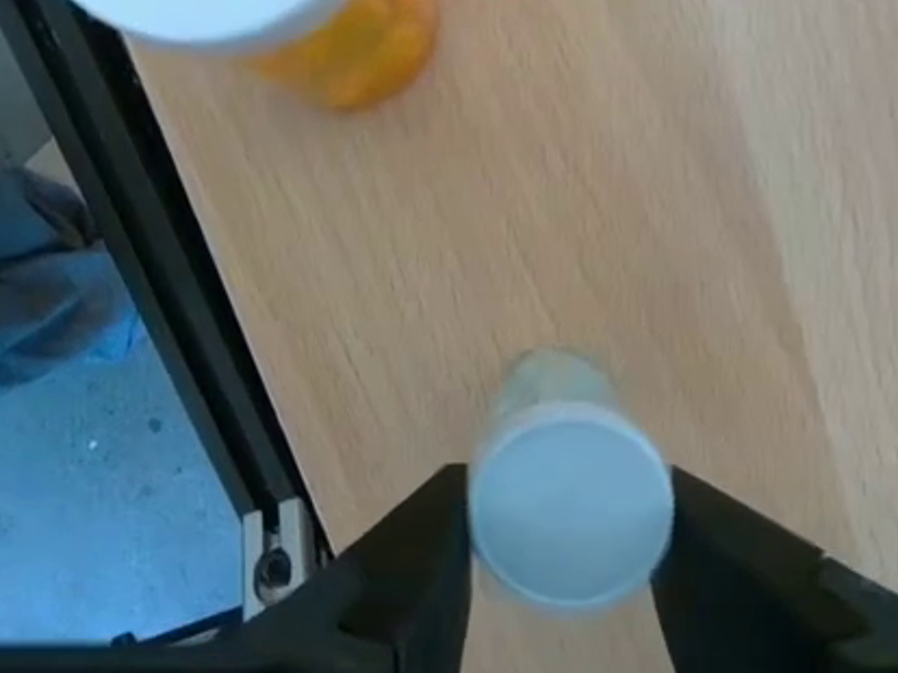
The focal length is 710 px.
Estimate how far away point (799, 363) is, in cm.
14.6
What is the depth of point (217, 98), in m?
0.14
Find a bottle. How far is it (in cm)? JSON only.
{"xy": [254, 18], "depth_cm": 7.4}
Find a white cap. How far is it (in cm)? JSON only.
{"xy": [569, 470], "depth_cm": 8.7}
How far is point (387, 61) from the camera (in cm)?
12.2
